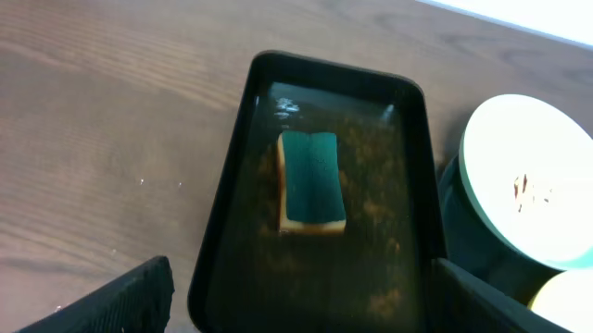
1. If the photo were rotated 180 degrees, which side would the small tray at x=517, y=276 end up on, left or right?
left
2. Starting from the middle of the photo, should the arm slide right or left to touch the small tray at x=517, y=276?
right
